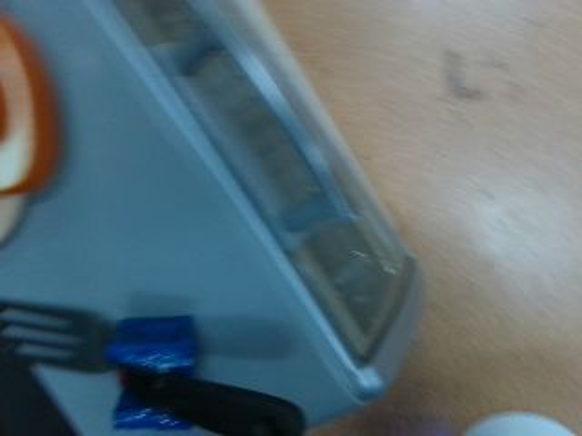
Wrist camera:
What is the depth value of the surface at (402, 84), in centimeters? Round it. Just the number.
51
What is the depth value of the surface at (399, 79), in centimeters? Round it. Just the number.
51
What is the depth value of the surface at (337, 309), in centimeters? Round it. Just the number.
32
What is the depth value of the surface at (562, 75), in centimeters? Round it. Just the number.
48
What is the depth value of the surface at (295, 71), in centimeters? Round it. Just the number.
46
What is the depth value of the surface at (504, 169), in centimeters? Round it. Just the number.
51
